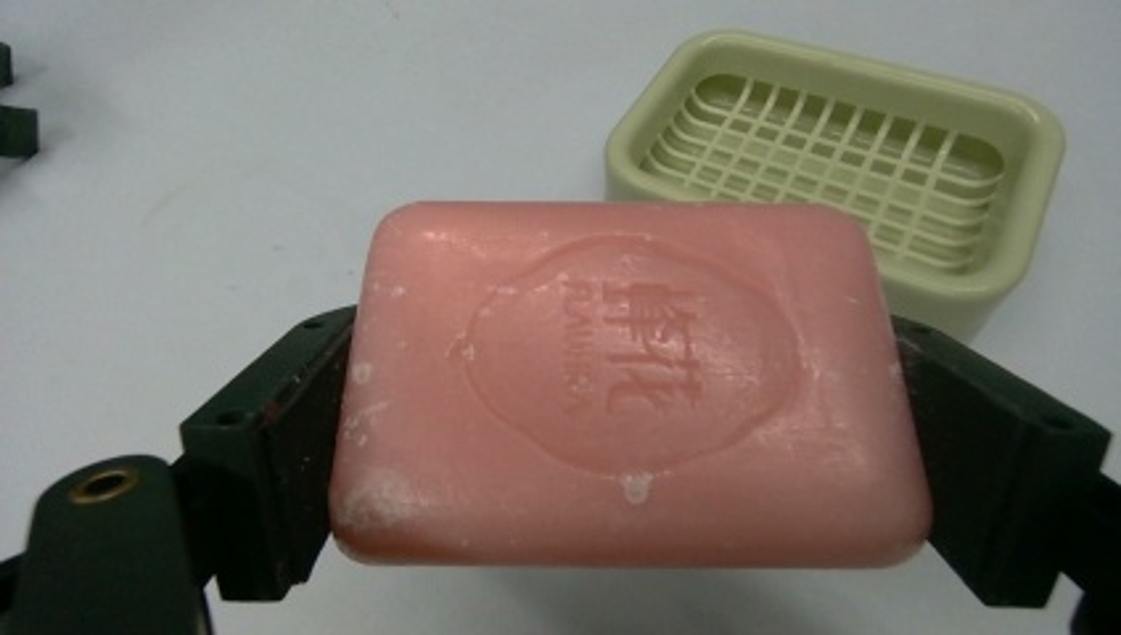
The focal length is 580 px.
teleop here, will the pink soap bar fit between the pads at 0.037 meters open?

No.

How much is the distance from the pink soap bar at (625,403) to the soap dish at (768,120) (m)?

0.173

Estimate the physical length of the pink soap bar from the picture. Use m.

0.071

